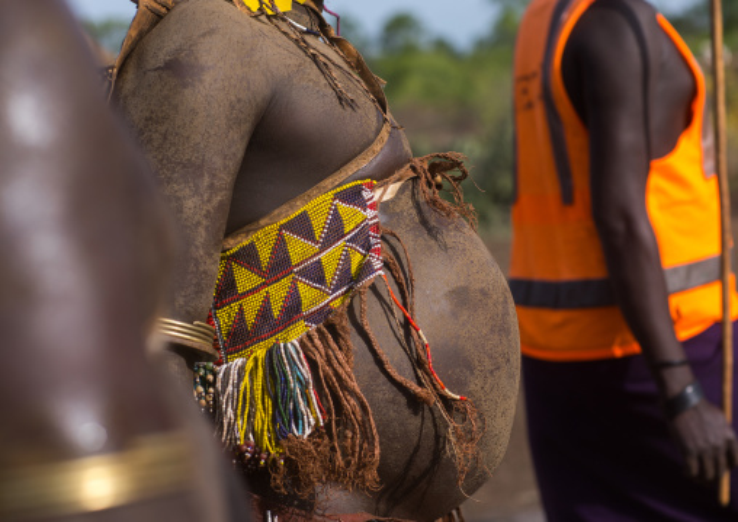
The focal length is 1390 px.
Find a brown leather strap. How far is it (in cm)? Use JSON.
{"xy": [311, 192], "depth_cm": 143.4}
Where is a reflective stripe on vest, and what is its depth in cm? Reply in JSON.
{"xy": [605, 287], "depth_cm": 200.2}
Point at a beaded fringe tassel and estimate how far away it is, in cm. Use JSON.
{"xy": [268, 400], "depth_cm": 139.5}
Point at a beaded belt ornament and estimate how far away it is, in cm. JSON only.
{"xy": [286, 311], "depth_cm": 142.2}
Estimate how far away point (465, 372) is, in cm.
148.5
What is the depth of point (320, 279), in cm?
143.0
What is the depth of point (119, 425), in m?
0.80
